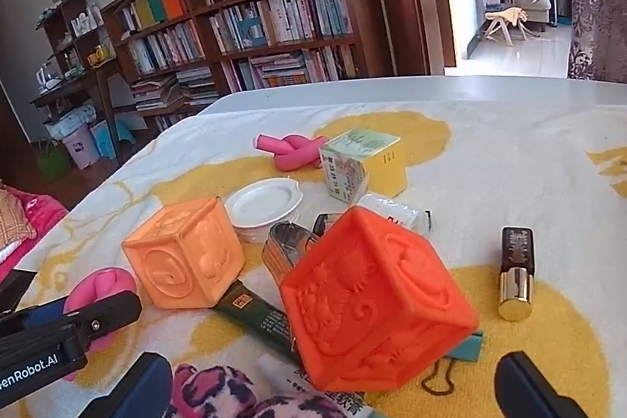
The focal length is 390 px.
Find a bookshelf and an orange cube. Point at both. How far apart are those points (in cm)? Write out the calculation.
Bookshelf: at (232, 10), depth: about 145.6 cm
Orange cube: at (372, 304), depth: about 13.2 cm
Difference across the image: about 114.8 cm
Depth difference = 145.6 - 13.2 = 132.4 cm
Distance = sqrt(difference across the image^2 + depth difference^2) = sqrt(114.8^2 + 132.4^2) = 175.2 cm
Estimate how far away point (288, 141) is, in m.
0.38
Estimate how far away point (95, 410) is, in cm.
7.3
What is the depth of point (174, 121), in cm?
211.4
